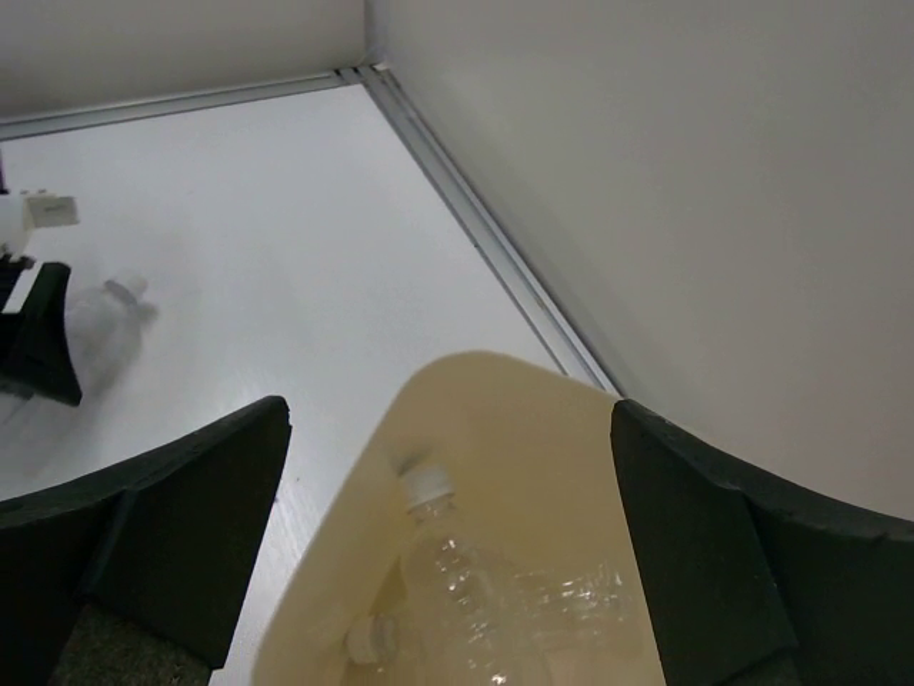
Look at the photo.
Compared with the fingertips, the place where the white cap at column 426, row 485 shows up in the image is lower.
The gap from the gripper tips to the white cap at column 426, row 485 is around 20.4 cm.
